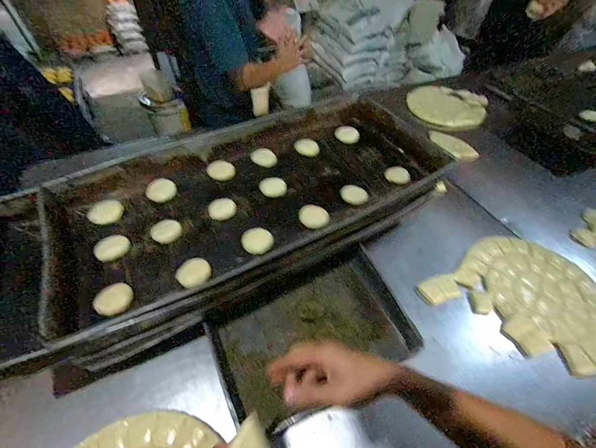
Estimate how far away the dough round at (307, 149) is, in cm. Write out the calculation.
Opposite edges: (294, 147), (319, 147)
Real span ≈ 6.7 cm
Span in pixels = 319 - 294 = 25 px
Focal length ≈ 280 px
Depth = focal length * real span / span in pixels = 280 * 6.7 / 25 = 75.0 cm
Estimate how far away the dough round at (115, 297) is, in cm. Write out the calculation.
Opposite edges: (93, 300), (133, 300)
Real span ≈ 6.8 cm
Span in pixels = 133 - 93 = 40 px
Depth = focal length * real span / span in pixels = 280 * 6.8 / 40 = 47.6 cm
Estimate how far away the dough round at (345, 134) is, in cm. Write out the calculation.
Opposite edges: (334, 135), (359, 135)
Real span ≈ 7.2 cm
Span in pixels = 359 - 334 = 25 px
Depth = focal length * real span / span in pixels = 280 * 7.2 / 25 = 80.6 cm
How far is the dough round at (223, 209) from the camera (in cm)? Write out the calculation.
Opposite edges: (207, 209), (236, 209)
Real span ≈ 6.2 cm
Span in pixels = 236 - 207 = 29 px
Depth = focal length * real span / span in pixels = 280 * 6.2 / 29 = 59.9 cm
